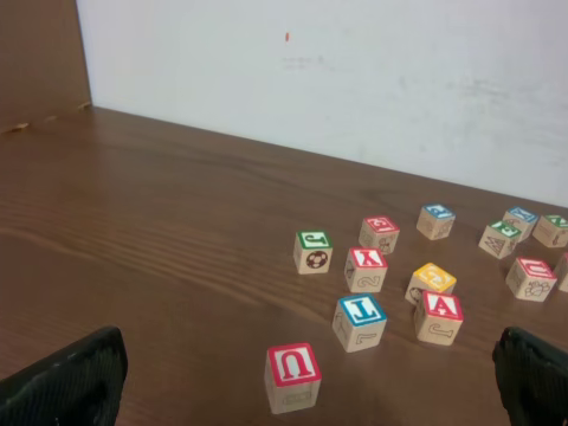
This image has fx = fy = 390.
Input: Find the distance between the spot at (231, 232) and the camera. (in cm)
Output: Depth: 42.3 centimeters.
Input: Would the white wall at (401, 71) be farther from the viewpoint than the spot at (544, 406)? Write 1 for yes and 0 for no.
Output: 1
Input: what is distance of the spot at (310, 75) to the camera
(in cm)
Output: Its depth is about 57.9 centimeters.
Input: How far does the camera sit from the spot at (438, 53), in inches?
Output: It's 20.2 inches away.
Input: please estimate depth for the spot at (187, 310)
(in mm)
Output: About 323 millimeters.
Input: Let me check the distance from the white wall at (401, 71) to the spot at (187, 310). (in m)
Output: About 0.432 meters.
